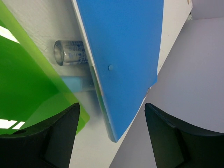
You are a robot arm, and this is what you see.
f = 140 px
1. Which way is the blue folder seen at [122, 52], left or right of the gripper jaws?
Going by the photo, right.
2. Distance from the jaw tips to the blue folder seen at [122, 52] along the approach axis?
The blue folder seen at [122, 52]: 86 mm.
